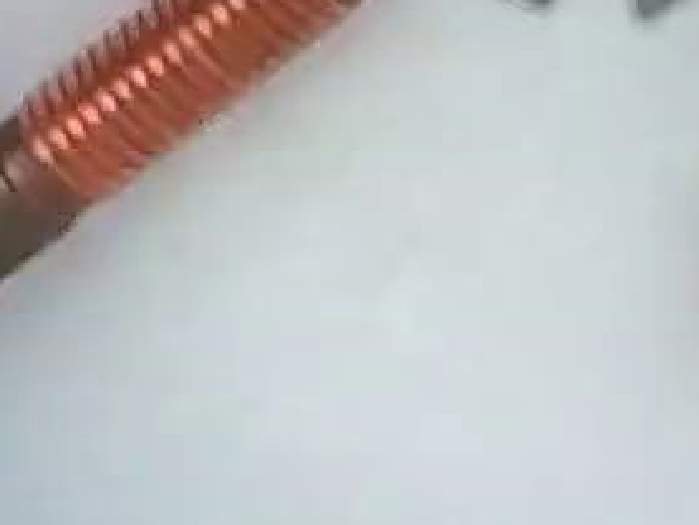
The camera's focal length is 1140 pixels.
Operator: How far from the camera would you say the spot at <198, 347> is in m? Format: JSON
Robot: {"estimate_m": 0.188}
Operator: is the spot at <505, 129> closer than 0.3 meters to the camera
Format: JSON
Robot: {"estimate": true}
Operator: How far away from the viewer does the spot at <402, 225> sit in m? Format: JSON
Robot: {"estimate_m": 0.203}
